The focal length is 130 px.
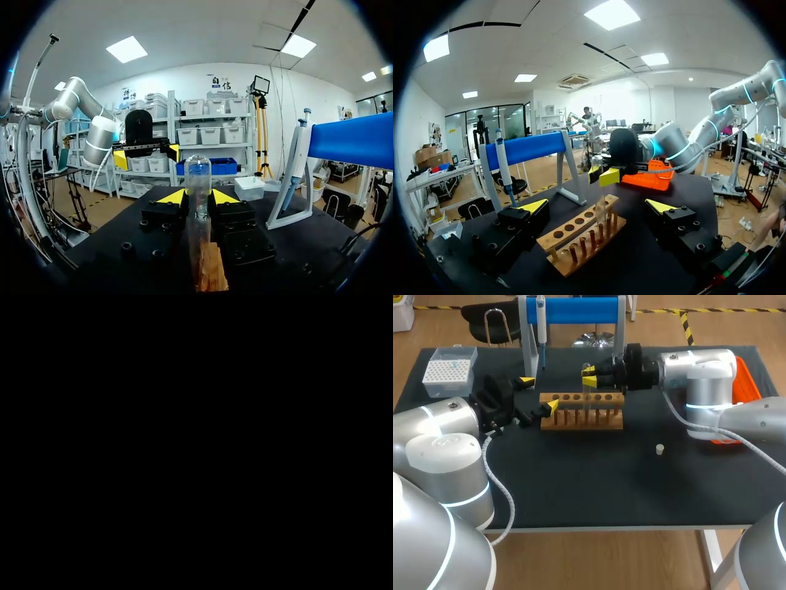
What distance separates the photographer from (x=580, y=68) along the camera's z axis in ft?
9.800

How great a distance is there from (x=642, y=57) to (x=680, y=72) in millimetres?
1336

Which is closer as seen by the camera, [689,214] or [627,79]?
[689,214]

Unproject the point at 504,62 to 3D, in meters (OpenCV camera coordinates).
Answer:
(-1.968, -1.955, 1.719)

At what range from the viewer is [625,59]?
2534mm

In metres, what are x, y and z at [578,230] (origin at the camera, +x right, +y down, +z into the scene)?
(-0.036, 0.159, 0.239)

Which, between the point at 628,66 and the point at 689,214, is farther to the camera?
the point at 628,66

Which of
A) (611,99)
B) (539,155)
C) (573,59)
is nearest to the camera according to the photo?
(539,155)

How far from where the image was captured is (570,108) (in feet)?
17.823

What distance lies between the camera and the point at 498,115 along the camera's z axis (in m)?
4.221

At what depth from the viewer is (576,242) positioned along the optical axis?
0.271 metres

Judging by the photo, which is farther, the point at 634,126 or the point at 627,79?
the point at 627,79

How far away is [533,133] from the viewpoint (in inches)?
184.16

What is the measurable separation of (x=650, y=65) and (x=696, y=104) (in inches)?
97.76

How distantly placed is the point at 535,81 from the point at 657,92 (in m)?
4.525

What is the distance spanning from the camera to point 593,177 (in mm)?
237

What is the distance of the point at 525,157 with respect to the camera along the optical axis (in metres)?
0.331

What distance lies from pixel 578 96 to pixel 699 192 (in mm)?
6039

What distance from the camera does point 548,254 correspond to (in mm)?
237

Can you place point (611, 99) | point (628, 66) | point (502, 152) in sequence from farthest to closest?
point (611, 99), point (628, 66), point (502, 152)

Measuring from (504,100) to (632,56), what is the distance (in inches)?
202.24

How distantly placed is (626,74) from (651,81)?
1026 mm

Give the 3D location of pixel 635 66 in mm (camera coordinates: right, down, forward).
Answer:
(1097, -2413, 2898)
